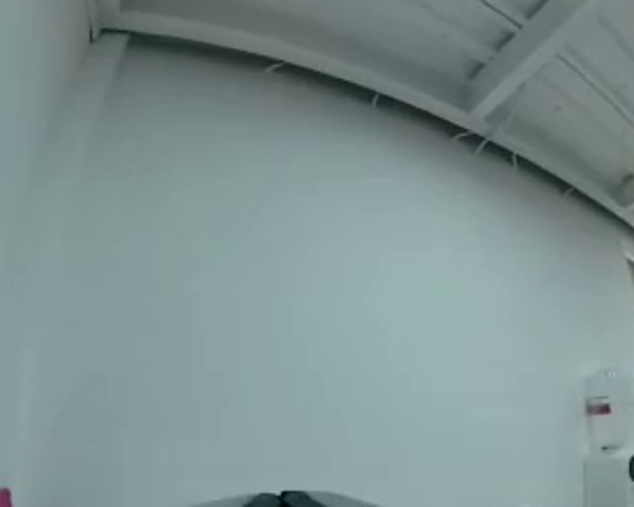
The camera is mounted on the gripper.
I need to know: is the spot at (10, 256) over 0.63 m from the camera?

Yes

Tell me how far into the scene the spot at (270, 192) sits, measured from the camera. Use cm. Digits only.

137.5

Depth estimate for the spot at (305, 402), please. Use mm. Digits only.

1074

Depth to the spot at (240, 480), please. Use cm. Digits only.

88.7

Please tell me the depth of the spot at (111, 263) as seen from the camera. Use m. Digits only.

1.023

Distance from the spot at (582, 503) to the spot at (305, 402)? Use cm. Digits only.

181.0

